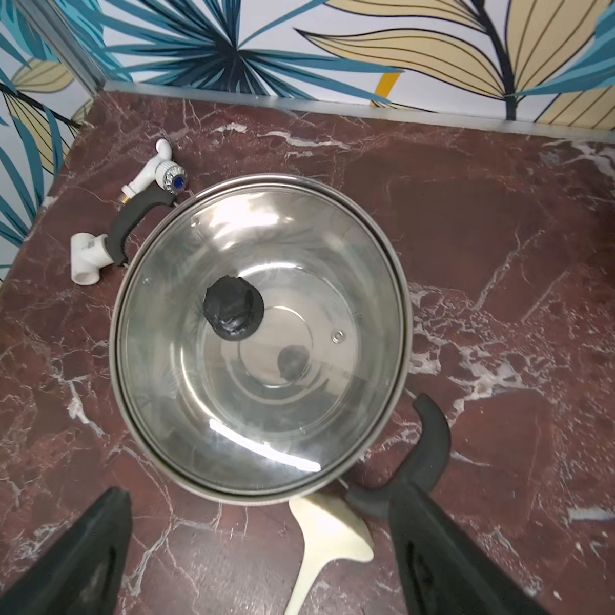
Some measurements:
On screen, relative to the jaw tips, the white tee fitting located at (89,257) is higher.
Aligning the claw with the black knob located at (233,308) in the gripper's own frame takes 1.9 centimeters to the left and 2.8 centimeters down.
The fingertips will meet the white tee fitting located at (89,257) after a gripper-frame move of 22.8 centimeters to the left, 6.9 centimeters down and 37.5 centimeters forward.
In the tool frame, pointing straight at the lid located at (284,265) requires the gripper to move down.
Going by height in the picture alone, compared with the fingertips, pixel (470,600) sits lower.
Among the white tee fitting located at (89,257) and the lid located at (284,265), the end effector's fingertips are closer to the lid.
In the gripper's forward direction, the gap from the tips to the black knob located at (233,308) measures 16.1 centimeters.
